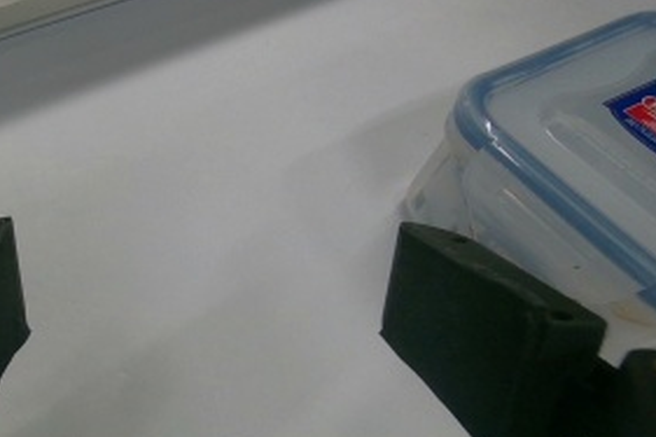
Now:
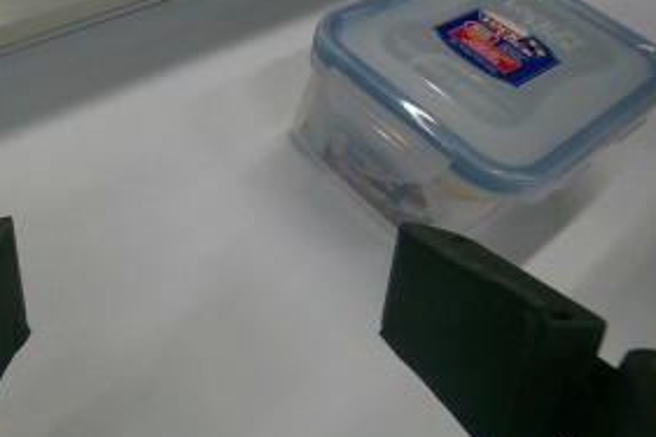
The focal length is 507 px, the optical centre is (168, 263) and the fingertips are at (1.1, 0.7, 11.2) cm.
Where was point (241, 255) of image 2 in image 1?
[259, 255]
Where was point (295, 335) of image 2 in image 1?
[311, 338]
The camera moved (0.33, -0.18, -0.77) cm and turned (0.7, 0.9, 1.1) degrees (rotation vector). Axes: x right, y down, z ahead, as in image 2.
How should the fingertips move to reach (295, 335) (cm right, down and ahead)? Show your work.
Same point in image 1: (311, 338)
Lens distortion: small
With the camera's turn undone = (311, 338) rotated by (-0.7, -0.9, -1.1) degrees = (304, 341)
Parallax in x = 304 − 295 = 9 px, too small to triangulate
Depth by eye ≈ 16.8 cm
Right of the camera = (x − centre x) × depth / focal length = (295 − 168) × 16.8 / 507 = 4.2 cm
Down from the camera = (y − centre y) × depth / focal length = (335 − 263) × 16.8 / 507 = 2.4 cm
Offset = (right, down, depth) − fingertips = (4.2, 2.4, 16.8) − (1.1, 0.7, 11.2) = (3.1, 1.7, 5.6) cm
Between the fingers? no
